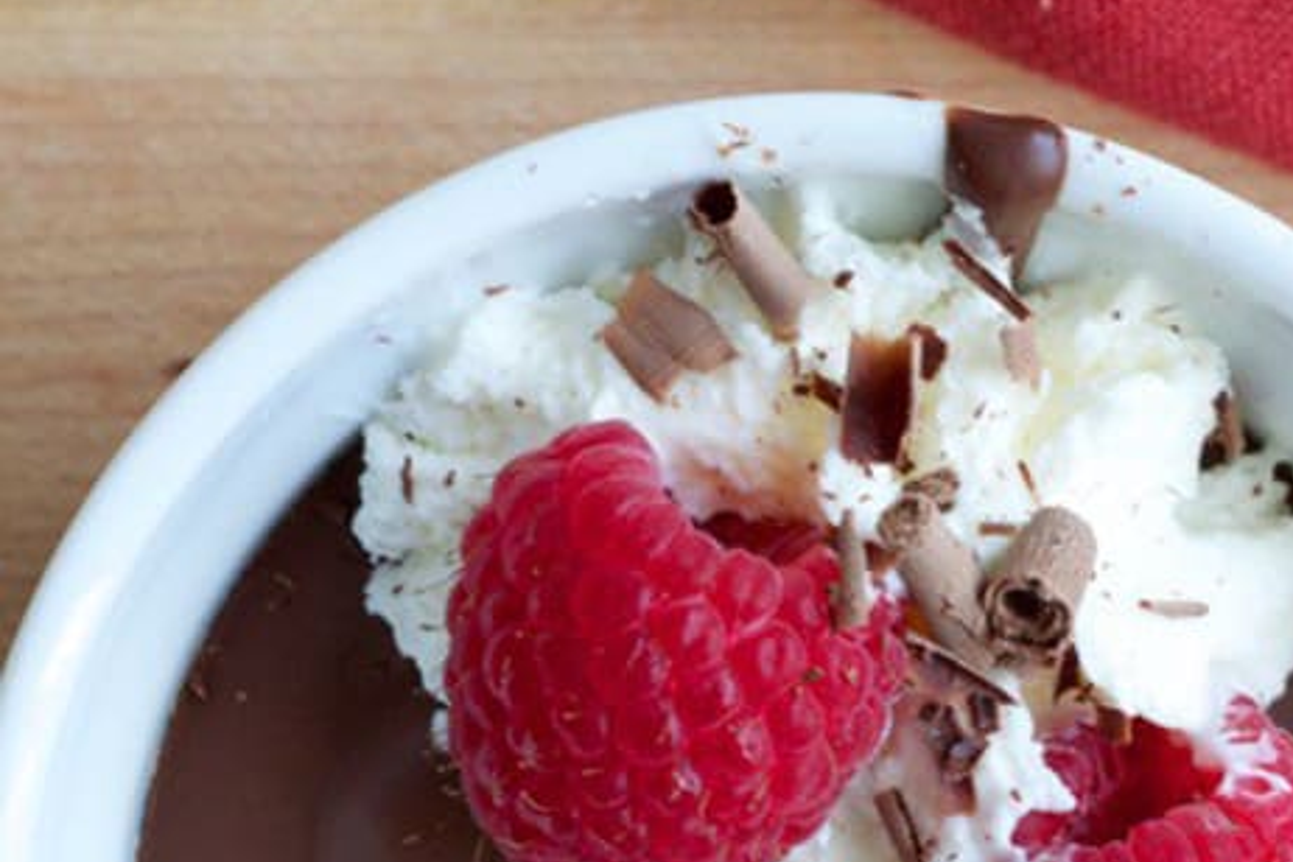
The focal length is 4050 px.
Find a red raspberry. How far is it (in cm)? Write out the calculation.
Location: (650, 678)
Edges: (496, 477), (782, 855)
Size in the image = sqrt((782 - 496)**2 + (855 - 477)**2) = 474 px
Actual size ~ 2.3 cm
Depth = focal length * actual size / size in the image = 4050 * 2.3 / 474 = 19.7 cm
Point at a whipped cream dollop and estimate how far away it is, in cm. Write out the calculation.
Location: (992, 468)
Edges: (384, 410), (1291, 667)
Size in the image = sqrt((1291 - 384)**2 + (667 - 410)**2) = 943 px
Actual size ~ 4.8 cm
Depth = focal length * actual size / size in the image = 4050 * 4.8 / 943 = 20.6 cm
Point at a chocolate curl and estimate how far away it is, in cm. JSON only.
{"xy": [936, 575], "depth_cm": 19.9}
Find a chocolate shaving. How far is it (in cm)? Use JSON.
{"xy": [1006, 172], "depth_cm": 20.5}
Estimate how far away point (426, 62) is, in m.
0.23
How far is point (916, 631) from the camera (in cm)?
20.1
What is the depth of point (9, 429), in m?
0.23
